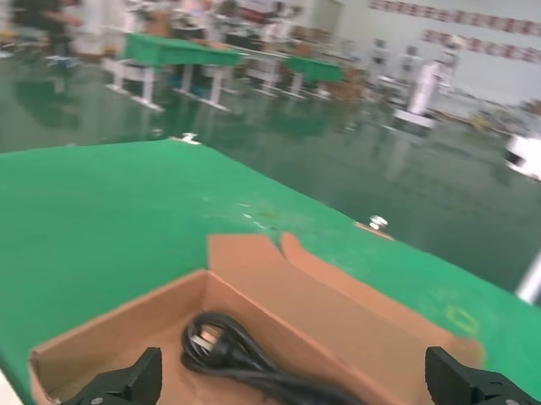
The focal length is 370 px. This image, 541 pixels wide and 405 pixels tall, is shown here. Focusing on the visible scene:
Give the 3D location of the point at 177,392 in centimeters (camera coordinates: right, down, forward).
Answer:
(-8.2, 16.7, 32.2)

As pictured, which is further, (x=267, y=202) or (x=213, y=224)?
(x=267, y=202)

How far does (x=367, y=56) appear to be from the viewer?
5.265 m

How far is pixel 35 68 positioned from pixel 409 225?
163.23 inches

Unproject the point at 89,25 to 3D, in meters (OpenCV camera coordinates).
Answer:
(-2.041, -2.004, 4.202)

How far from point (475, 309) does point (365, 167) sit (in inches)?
116.60

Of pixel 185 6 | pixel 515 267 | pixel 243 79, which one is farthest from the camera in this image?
pixel 243 79

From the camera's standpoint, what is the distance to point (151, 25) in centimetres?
433.4

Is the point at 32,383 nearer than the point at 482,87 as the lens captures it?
Yes

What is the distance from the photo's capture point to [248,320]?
0.379 m

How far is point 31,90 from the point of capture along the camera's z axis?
11.789ft

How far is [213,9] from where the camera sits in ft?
15.360

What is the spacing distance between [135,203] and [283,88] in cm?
513.4

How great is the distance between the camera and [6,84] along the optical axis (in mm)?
3508

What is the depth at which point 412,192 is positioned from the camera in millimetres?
3052

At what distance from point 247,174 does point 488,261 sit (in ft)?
6.364

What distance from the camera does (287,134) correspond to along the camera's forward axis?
3925mm

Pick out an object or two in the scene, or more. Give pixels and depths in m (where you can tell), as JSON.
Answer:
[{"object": "holed-flap box", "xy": [279, 310], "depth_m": 0.379}, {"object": "cord", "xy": [251, 362]}]
